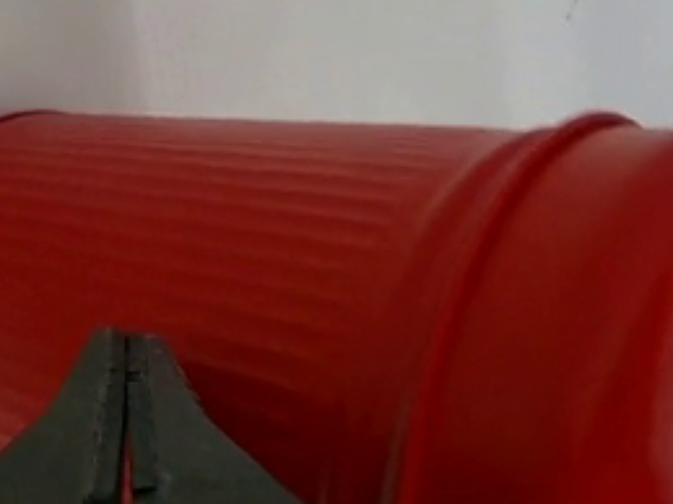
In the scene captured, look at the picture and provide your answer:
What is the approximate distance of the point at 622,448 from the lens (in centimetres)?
12.3

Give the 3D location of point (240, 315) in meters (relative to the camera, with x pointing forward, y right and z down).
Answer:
(0.143, -0.014, 0.009)

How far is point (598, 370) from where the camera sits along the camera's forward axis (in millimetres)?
122

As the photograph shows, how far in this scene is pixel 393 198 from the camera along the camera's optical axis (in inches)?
5.70

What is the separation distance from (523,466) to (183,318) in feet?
0.18

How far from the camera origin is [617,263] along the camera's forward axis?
0.13 m

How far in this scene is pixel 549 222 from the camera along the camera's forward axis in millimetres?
133

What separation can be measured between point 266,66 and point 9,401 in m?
0.17

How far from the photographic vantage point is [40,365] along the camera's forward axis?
0.535 ft

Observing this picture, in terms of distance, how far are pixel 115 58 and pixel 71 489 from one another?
0.19 m

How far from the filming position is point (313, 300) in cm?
13.8

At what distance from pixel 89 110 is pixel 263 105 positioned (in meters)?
0.07

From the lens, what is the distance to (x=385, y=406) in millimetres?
126

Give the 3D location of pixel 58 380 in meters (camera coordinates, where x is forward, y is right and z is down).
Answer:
(0.160, -0.045, 0.021)

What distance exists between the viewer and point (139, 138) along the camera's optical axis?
19.2cm

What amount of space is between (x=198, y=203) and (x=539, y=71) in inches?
12.40

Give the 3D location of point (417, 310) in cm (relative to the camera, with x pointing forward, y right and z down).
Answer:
(13.0, 0.9, 0.7)

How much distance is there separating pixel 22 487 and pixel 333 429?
5.1cm
